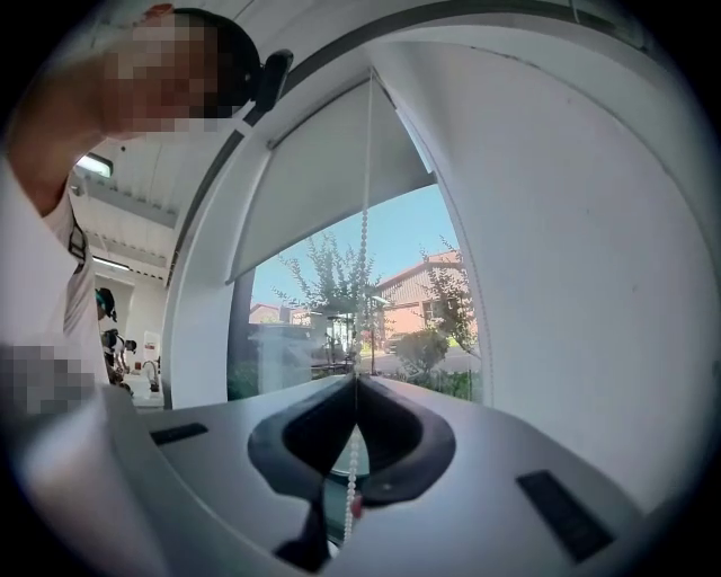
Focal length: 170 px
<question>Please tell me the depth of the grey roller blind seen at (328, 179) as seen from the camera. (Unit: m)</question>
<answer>approximately 0.373 meters</answer>
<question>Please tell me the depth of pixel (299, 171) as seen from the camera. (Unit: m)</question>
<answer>approximately 0.478 meters</answer>
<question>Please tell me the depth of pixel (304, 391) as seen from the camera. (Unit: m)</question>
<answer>approximately 0.081 meters</answer>
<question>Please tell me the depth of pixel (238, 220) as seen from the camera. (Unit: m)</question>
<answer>approximately 0.639 meters</answer>
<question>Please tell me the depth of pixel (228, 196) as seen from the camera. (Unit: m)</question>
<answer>approximately 0.601 meters</answer>
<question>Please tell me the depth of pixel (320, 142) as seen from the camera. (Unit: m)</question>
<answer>approximately 0.477 meters</answer>
